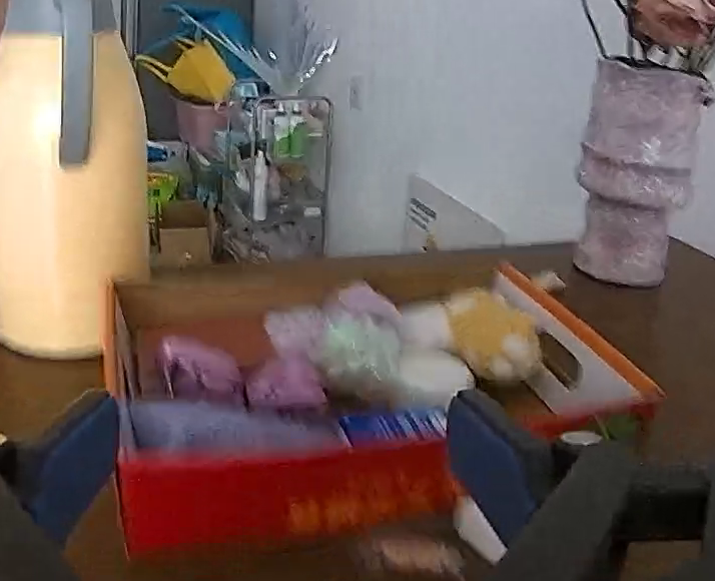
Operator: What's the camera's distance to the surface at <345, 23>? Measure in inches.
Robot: 81.8 inches
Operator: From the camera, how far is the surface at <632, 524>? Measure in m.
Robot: 0.095 meters
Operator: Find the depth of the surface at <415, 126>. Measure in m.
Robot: 1.760 meters
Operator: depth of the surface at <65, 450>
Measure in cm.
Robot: 11.7 centimeters
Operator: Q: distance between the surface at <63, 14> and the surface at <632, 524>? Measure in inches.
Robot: 17.9 inches
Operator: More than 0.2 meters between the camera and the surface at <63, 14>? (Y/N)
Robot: Y
